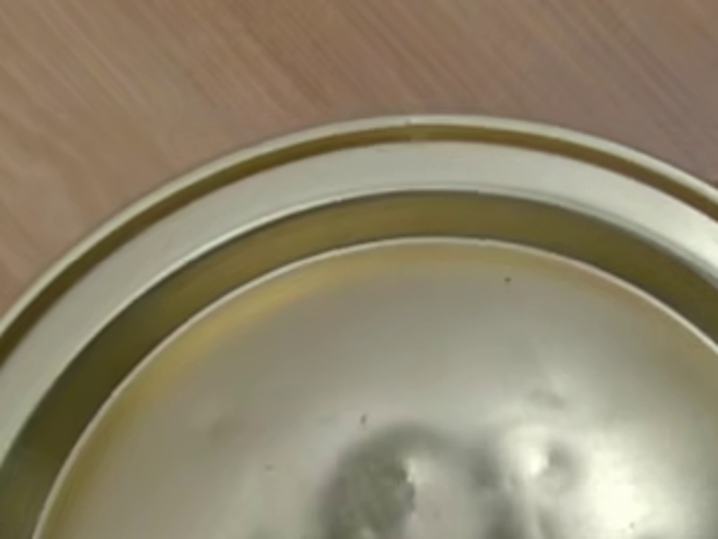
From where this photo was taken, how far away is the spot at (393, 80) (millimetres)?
241 mm

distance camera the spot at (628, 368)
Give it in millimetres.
141 mm

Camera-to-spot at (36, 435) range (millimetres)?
150 mm

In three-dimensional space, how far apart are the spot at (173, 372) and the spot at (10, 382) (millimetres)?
25 mm

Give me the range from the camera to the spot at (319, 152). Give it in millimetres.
155 mm

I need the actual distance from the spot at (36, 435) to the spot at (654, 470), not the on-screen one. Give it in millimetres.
98 mm

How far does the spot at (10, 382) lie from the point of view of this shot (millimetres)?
151 mm

